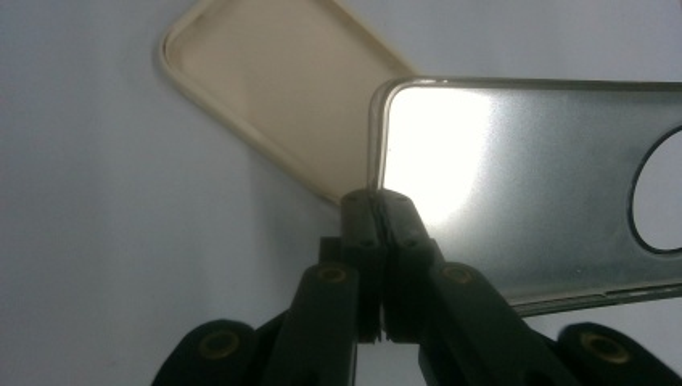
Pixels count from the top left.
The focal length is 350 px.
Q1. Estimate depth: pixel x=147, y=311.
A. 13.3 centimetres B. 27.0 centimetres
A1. A

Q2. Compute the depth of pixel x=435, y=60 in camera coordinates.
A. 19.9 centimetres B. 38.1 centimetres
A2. A

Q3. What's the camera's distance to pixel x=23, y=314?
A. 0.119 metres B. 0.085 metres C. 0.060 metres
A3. A

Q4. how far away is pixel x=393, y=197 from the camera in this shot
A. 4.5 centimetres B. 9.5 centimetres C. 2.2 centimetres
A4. B

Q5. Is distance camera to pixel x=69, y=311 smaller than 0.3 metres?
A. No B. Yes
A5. B

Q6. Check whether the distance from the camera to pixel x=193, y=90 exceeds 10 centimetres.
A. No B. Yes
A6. B

